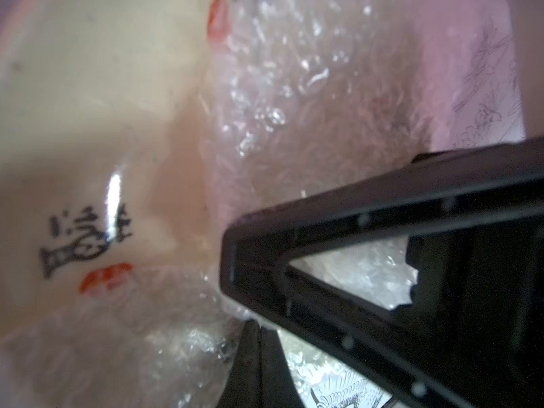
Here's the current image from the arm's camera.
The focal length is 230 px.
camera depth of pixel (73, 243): 58 mm
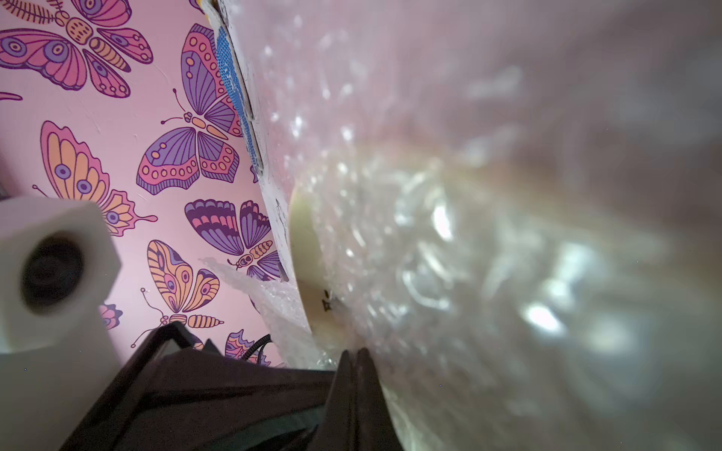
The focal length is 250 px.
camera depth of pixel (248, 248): 600 mm
